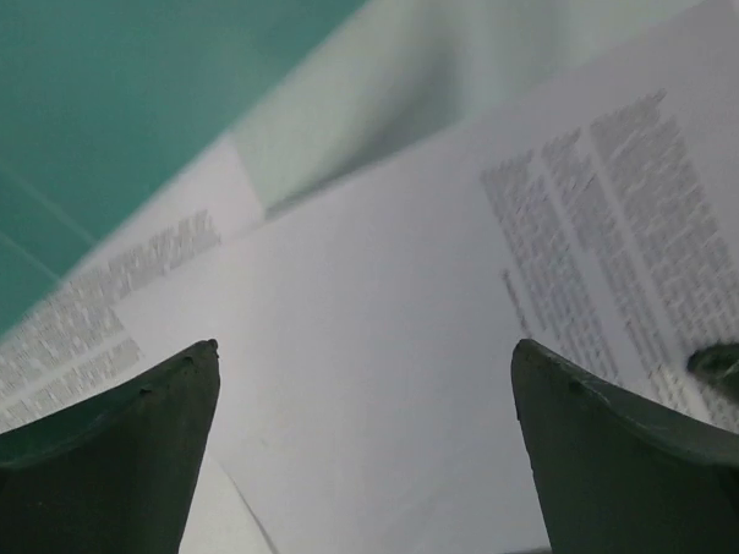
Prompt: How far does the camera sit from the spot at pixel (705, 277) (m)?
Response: 0.232 metres

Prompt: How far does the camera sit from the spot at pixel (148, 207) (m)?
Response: 0.225 metres

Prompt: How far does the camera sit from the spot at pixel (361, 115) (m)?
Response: 0.264 metres

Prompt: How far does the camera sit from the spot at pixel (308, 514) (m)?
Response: 0.312 metres

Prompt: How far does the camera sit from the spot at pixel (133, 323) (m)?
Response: 0.234 metres

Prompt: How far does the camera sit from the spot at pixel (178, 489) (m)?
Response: 0.117 metres

